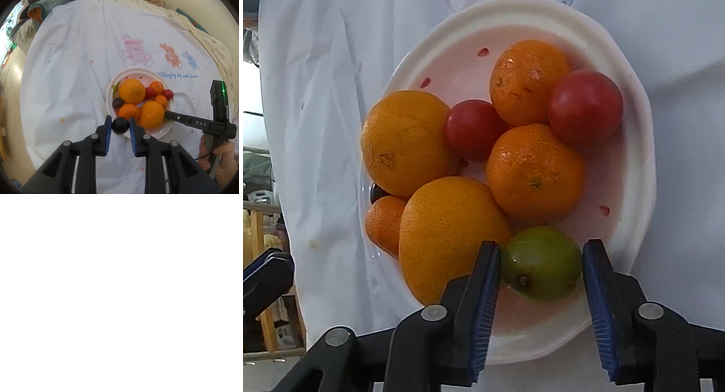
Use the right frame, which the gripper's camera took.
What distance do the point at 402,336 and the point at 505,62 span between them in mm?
121

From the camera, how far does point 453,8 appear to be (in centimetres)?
21.6

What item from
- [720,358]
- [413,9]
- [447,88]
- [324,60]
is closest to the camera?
[720,358]

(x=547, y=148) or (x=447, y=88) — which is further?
(x=447, y=88)

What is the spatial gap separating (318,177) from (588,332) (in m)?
0.27

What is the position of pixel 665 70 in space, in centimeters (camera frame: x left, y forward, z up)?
(-7.5, 11.6, 5.2)

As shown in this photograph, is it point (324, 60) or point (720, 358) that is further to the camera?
point (324, 60)

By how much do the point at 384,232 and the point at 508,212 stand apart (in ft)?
0.26

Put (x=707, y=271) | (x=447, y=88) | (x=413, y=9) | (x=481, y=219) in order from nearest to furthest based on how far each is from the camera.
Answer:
(x=707, y=271)
(x=481, y=219)
(x=447, y=88)
(x=413, y=9)

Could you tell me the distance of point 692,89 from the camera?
109mm

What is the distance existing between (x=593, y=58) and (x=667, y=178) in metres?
0.06

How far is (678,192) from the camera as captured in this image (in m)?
0.11

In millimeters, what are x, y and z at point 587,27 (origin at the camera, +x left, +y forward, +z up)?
(-44, 127, 74)

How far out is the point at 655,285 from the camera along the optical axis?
0.12m

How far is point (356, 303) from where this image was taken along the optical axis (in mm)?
248

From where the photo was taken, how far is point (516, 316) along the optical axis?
6.19 inches

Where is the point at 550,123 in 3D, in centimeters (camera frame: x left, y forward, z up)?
(-2.7, 13.1, 2.9)

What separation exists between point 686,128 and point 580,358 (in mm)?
114

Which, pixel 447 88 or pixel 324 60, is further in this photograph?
pixel 324 60

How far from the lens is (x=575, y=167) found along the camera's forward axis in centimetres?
13.0

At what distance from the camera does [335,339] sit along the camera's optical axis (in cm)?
7.5

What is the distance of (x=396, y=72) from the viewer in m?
0.22

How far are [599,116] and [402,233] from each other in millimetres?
99
